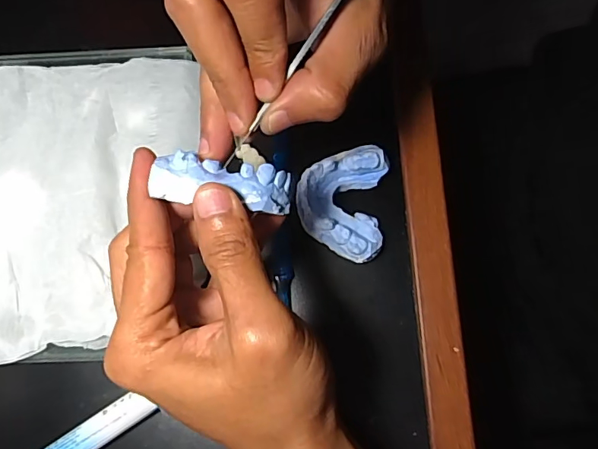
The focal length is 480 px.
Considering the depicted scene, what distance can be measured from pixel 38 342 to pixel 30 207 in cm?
8.0

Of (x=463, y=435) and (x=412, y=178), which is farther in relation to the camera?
(x=412, y=178)

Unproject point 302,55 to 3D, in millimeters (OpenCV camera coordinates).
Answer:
(2, -67, 188)

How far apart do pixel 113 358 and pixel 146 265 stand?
3.8 centimetres

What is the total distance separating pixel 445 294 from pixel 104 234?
20.1cm

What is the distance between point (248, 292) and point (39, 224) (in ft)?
0.58

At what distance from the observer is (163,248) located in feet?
0.63

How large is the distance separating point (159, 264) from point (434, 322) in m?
0.17

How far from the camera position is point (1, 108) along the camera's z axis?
0.953 ft

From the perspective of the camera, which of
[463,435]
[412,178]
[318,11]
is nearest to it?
[318,11]

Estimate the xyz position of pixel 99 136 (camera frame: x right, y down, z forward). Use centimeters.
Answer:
(-12.1, -5.4, 28.9)

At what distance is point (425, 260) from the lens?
287 millimetres

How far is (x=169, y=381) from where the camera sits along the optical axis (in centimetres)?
17.9

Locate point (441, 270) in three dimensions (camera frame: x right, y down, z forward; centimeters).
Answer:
(8.4, 2.7, 28.6)

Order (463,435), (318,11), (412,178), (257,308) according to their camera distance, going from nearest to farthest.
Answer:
1. (257,308)
2. (318,11)
3. (463,435)
4. (412,178)

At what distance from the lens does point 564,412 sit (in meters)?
0.55

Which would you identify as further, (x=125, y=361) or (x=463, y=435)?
(x=463, y=435)

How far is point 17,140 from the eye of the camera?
29.6cm

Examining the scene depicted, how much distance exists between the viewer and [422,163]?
11.83 inches

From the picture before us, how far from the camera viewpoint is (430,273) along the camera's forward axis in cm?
28.6

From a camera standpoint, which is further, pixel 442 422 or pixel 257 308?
pixel 442 422

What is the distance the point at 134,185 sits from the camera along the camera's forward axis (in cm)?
19.8

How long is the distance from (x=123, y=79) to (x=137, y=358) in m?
0.19
